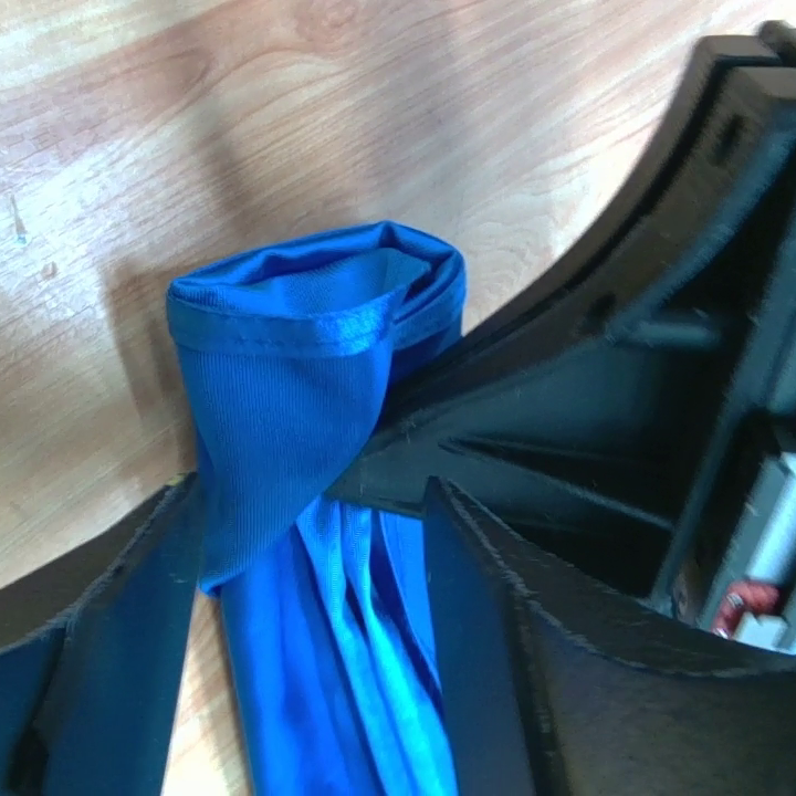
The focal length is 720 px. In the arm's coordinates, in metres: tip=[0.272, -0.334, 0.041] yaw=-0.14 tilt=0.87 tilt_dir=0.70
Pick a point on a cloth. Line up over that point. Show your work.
Cloth: pixel (309, 318)
Spot straight below the gripper: (312, 496)
Error right in the picture ≈ -0.005 m
Error up in the picture ≈ 0.038 m
Picture right, in the arm's axes = (cos(yaw), sin(yaw)) = (cos(-0.14), sin(-0.14)) = (0.990, -0.140)
Picture up, in the arm's axes = (-sin(yaw), cos(yaw)) = (0.140, 0.990)
Move = error right · picture right + error up · picture up = -0.005 · (0.990, -0.140) + 0.038 · (0.140, 0.990) = (0.000, 0.038) m
Target = tip + move = (0.272, -0.334) + (0.000, 0.038) = (0.272, -0.296) m
Length of the move = √(0.000² + 0.038²) = 0.038 m
Lined up to begin with (within 0.02 m)? 0.038 ≥ 0.02, so no
